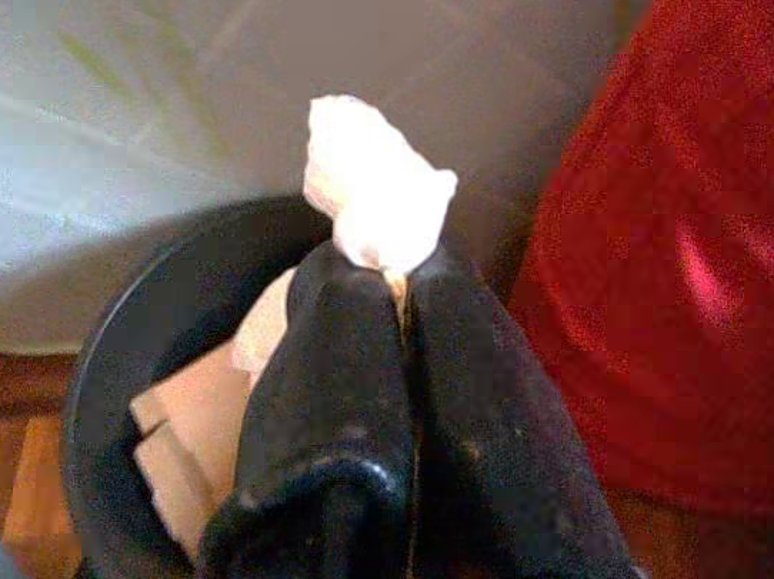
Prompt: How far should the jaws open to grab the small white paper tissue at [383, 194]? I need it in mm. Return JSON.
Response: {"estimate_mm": 24}

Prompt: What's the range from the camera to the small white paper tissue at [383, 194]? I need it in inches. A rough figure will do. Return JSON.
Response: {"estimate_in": 3}

